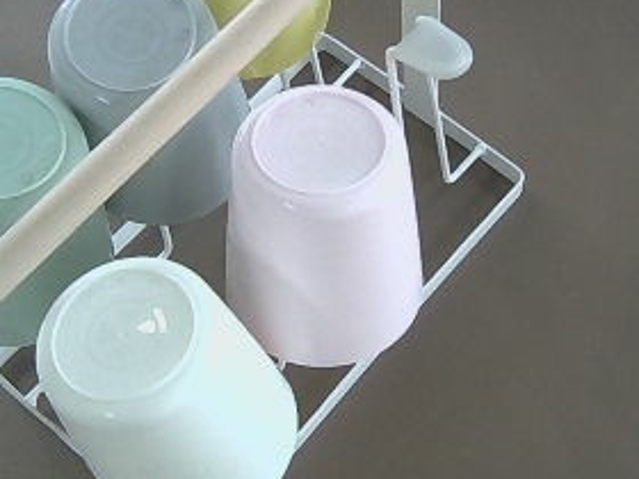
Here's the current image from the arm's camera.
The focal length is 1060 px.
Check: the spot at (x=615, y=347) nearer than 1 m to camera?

Yes

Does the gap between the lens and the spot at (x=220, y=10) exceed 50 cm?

No

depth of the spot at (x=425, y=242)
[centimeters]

Close to 50.2 cm.

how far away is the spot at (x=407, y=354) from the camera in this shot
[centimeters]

Estimated at 48.0 cm.

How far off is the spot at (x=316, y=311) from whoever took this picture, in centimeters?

Estimated at 36.5 cm.

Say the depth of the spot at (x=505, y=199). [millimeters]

Approximately 499 mm.

